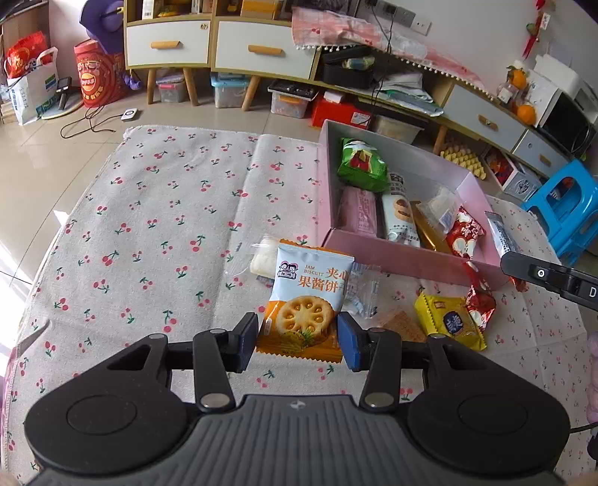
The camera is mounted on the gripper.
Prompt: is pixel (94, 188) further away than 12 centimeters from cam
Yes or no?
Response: Yes.

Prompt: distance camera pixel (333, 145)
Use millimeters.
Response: Around 343 millimeters.

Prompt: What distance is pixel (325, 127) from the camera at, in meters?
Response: Around 0.315 meters.

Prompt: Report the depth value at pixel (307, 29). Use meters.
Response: Around 0.700 meters.

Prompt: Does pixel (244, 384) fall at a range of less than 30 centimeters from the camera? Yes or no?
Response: Yes.

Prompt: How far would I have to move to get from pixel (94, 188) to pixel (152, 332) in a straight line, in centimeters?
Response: Around 19.4 centimeters.

